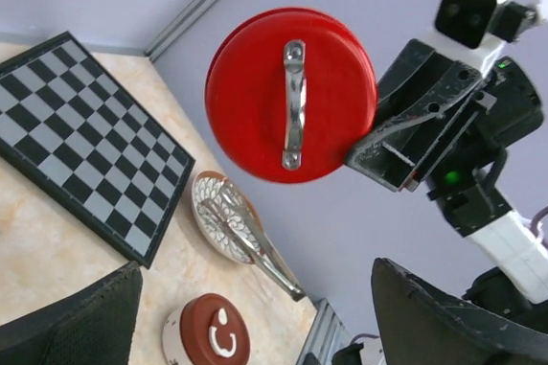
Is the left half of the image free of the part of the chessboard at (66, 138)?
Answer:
no
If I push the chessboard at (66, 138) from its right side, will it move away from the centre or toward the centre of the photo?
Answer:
away from the centre
